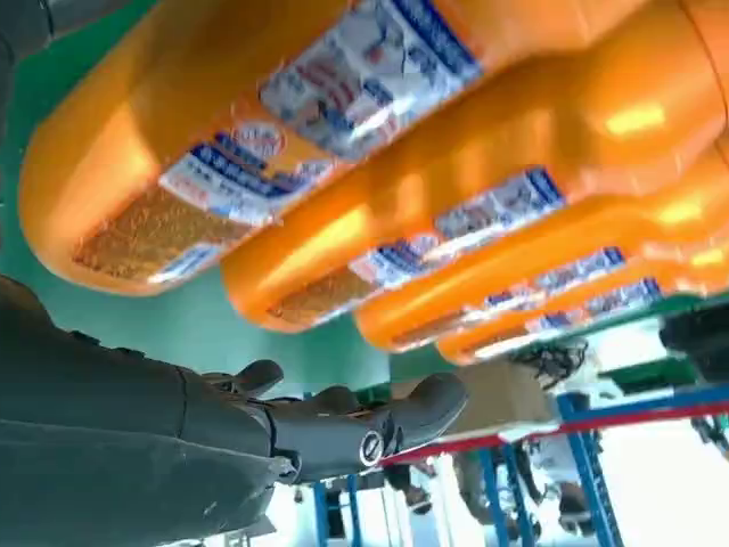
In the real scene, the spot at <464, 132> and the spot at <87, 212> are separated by 148mm, point to point.
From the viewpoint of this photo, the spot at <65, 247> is 181mm away.
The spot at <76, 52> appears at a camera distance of 176mm.
